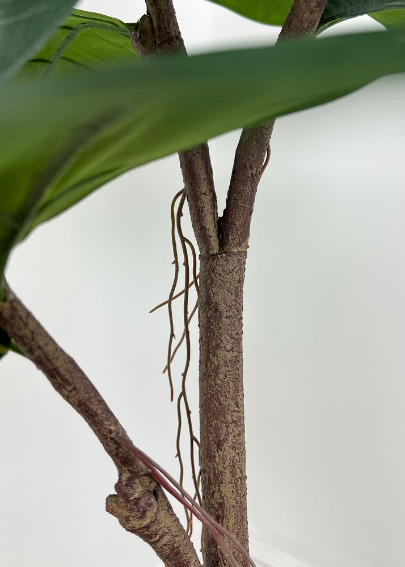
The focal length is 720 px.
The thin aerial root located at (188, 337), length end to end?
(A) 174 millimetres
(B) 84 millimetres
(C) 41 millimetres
(A)
